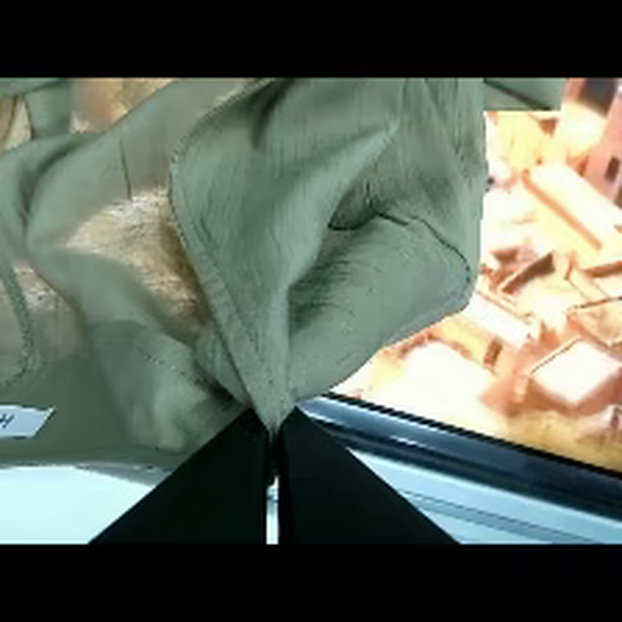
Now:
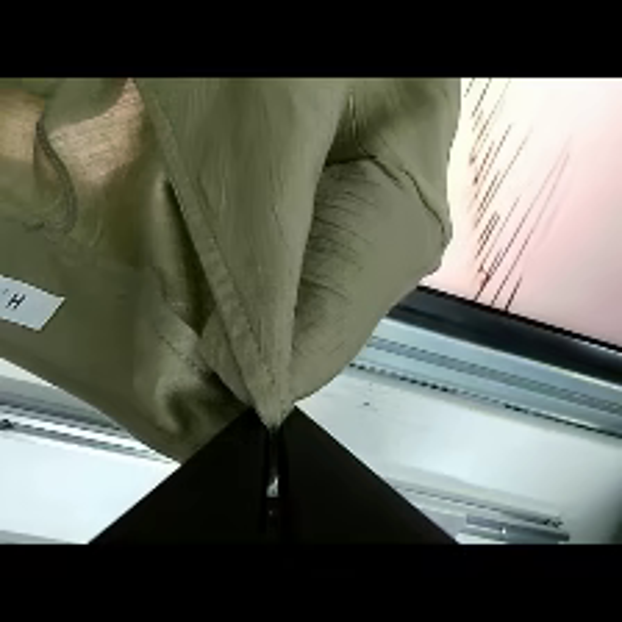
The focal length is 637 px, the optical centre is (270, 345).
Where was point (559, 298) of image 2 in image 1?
out of view
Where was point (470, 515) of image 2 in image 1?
out of view
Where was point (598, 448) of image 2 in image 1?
out of view
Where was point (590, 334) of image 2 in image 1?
out of view
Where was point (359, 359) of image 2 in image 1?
hidden
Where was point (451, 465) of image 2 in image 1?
out of view
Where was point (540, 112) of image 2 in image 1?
[598, 231]
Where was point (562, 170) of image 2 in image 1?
out of view
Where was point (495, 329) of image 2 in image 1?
[578, 479]
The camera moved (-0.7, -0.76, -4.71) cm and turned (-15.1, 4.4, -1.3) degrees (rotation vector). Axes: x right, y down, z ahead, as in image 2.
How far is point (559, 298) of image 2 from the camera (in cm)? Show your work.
In image 1: out of view, so can't triangulate
Depth by eye ≈ 40.1 cm
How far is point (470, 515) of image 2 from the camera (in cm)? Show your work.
In image 1: out of view, so can't triangulate
Depth by eye ≈ 48.0 cm
